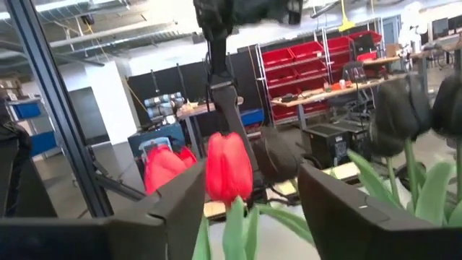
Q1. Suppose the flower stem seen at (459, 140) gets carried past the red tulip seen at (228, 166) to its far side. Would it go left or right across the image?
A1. Left

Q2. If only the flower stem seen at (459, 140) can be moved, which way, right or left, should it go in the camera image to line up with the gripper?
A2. Left

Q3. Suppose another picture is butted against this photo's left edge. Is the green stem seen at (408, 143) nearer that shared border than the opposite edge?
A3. No

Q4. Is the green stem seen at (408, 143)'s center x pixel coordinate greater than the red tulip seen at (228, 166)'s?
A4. Yes

